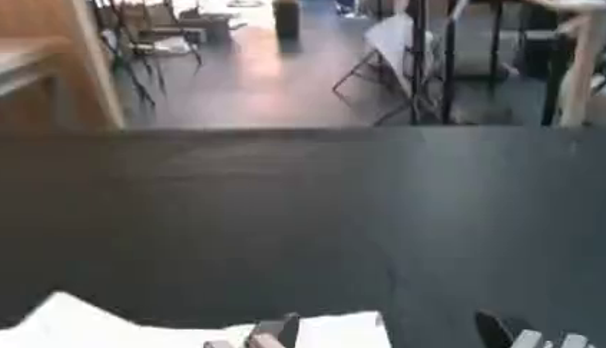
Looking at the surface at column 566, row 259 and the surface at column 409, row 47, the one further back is the surface at column 409, row 47.
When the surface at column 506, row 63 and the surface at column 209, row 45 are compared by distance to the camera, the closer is the surface at column 506, row 63.
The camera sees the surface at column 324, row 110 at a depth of 9.9 ft.
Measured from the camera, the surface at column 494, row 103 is 9.6 ft away.
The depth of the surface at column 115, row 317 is 0.9 ft.
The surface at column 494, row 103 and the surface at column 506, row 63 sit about 3.0 ft from each other.
